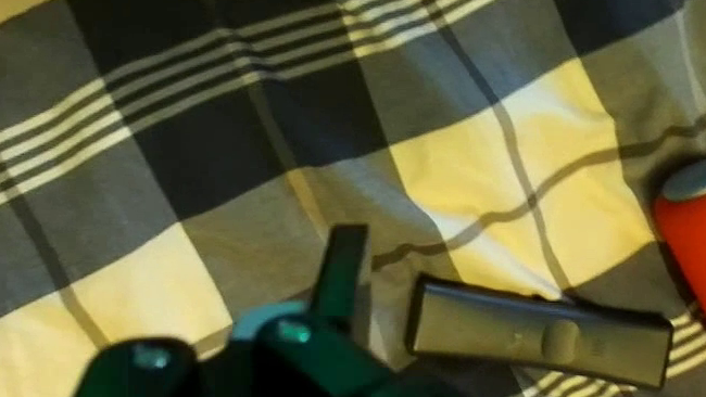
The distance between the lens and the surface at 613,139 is 542 millimetres.
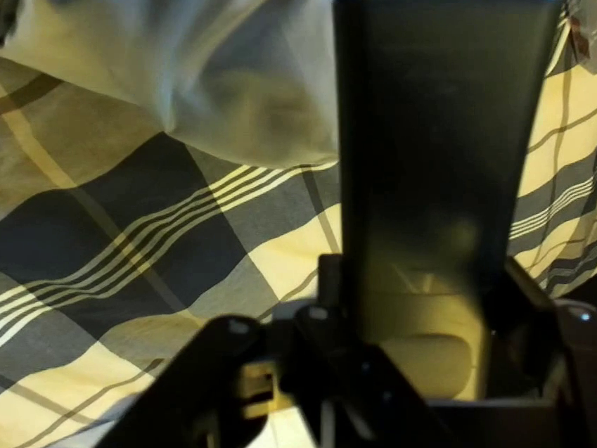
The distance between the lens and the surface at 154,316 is 443 millimetres.
